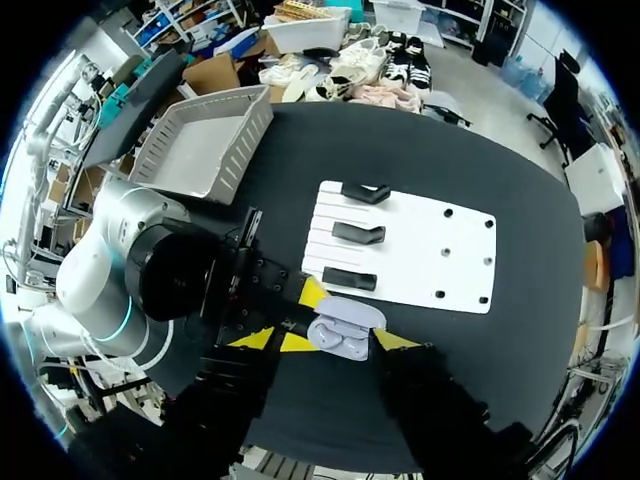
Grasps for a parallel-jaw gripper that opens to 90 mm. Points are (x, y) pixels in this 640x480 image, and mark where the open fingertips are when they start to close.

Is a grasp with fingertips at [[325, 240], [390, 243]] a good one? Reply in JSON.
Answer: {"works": true}

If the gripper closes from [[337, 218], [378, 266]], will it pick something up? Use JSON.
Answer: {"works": false, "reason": "slips"}

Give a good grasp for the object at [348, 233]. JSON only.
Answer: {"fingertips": [[355, 251], [360, 221]]}

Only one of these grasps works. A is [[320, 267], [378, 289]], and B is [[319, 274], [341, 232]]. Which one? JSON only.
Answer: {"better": "A", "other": "slips"}

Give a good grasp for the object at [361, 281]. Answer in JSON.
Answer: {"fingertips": [[346, 294], [351, 263]]}

